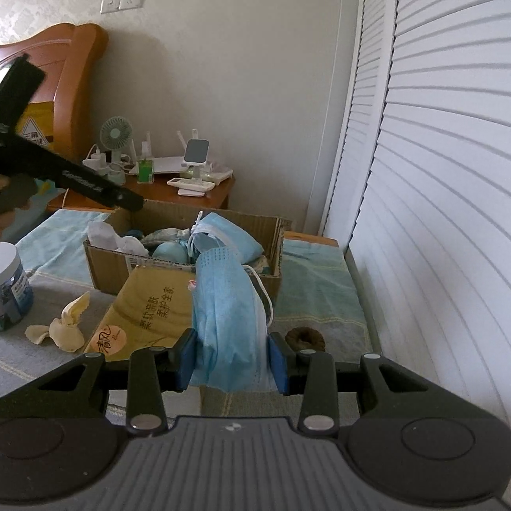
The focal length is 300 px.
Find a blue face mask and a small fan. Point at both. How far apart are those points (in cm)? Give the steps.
Blue face mask: pixel (228, 313), depth ≈ 13.5 cm
Small fan: pixel (115, 133), depth ≈ 75.2 cm
Difference across the image ≈ 54.7 cm
Depth difference = 75.2 - 13.5 = 61.7 cm
Distance = sqrt(difference across the image^2 + depth difference^2) = sqrt(54.7^2 + 61.7^2) = 82.5 cm
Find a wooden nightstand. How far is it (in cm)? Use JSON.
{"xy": [215, 199], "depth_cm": 79.5}
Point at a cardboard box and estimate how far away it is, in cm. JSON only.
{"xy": [109, 267], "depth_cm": 31.6}
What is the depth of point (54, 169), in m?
0.18
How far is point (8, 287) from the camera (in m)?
0.26
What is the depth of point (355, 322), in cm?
33.3
